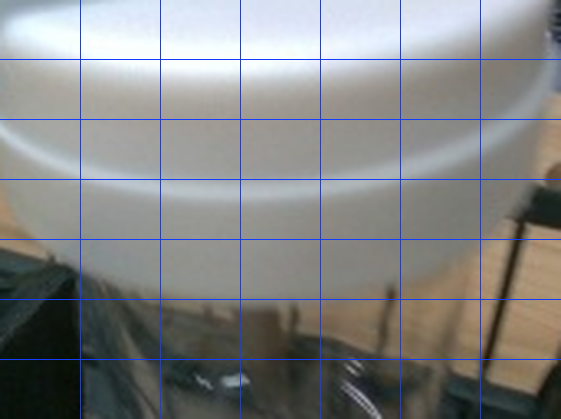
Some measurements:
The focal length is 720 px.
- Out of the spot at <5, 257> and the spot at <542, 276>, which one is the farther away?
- The spot at <542, 276>.
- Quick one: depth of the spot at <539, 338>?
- 25.7 cm.
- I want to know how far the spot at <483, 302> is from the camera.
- 27.0 cm.
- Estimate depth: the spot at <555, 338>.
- 25.7 cm.
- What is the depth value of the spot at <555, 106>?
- 39.2 cm.
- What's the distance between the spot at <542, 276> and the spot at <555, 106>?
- 14.3 cm.
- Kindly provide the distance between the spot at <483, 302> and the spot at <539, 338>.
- 2.5 cm.
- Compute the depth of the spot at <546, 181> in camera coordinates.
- 33.6 cm.
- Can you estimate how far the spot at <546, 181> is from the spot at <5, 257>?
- 24.0 cm.
